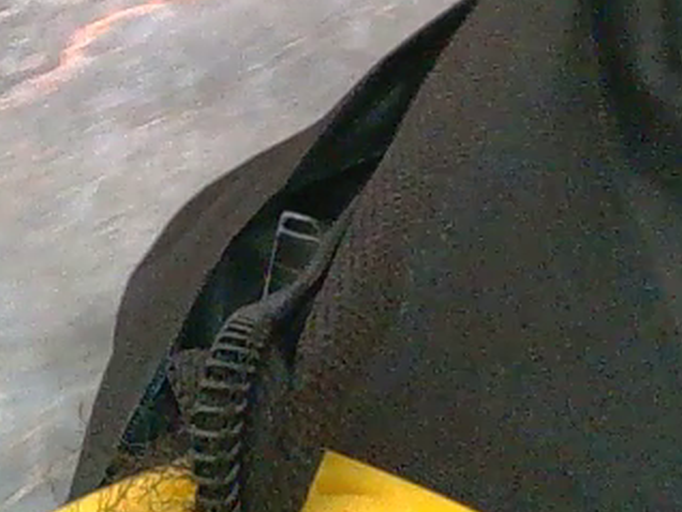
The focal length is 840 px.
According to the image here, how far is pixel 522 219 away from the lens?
204mm

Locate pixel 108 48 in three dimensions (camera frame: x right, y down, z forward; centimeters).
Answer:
(-10.3, -9.2, 35.7)

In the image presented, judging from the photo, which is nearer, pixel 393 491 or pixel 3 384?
pixel 393 491

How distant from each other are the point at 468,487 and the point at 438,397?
21 millimetres

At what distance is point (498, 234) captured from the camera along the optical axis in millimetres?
203

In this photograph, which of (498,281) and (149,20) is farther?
(149,20)

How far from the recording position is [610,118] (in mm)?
210

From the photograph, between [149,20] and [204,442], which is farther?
[149,20]

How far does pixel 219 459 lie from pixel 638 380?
15.2 centimetres

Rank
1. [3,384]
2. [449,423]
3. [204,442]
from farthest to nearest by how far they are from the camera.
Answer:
[3,384]
[449,423]
[204,442]

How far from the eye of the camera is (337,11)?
0.352 metres

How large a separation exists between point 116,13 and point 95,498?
0.318 meters

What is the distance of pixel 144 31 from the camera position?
0.356 metres

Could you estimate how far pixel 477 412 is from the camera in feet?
0.662

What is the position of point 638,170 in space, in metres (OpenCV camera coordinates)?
(0.073, -0.021, 0.211)

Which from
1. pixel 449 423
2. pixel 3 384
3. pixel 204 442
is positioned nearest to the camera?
pixel 204 442

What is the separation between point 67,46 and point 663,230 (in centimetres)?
26.3

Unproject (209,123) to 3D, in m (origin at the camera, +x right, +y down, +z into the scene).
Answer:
(-0.057, -0.057, 0.353)

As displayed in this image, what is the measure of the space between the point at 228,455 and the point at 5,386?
0.305 metres

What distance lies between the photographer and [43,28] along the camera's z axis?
358 millimetres

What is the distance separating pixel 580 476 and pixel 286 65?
214 millimetres

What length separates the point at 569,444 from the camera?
0.668ft

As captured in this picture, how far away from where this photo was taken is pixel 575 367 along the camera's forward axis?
8.05 inches
